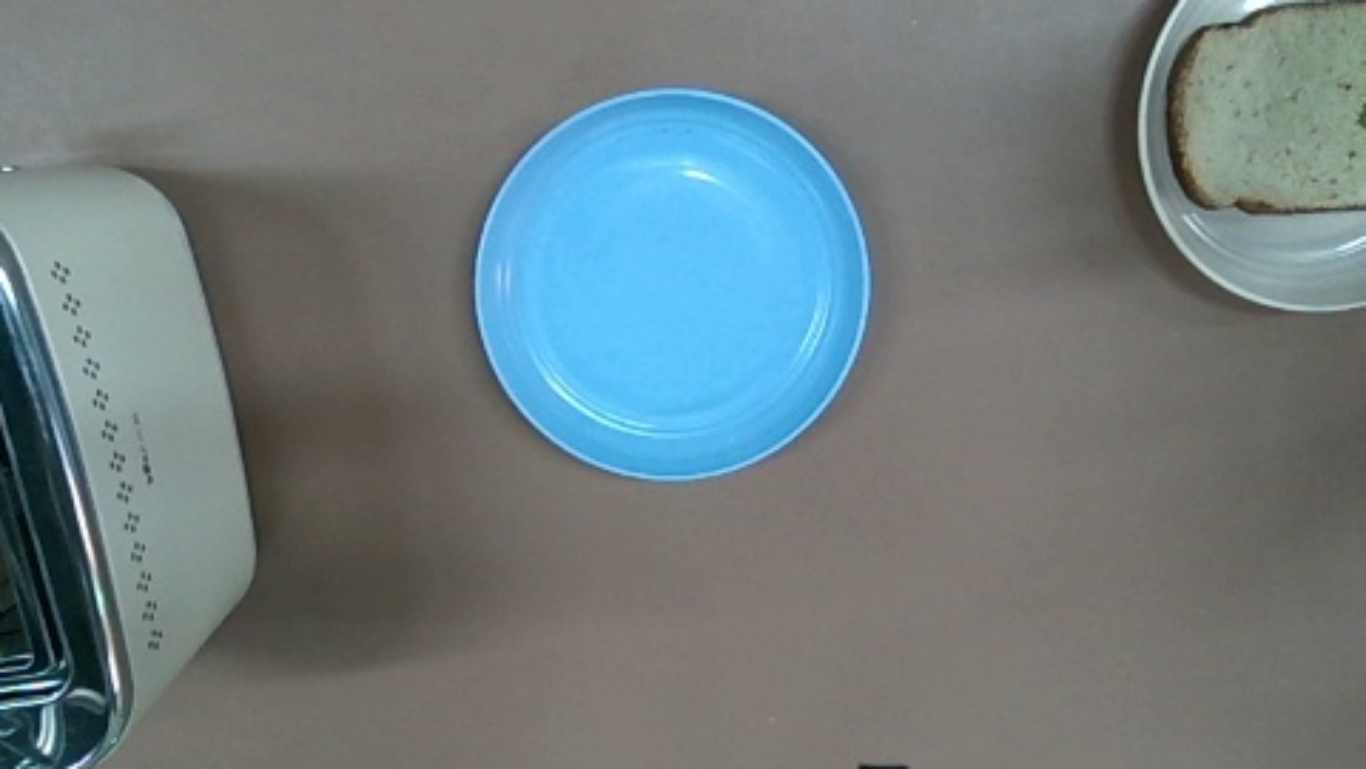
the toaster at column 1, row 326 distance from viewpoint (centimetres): 40.6
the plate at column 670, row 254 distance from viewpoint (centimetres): 57.1
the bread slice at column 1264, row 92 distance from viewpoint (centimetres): 53.9
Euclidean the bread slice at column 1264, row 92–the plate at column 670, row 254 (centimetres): 30.3
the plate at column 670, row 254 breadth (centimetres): 20.0
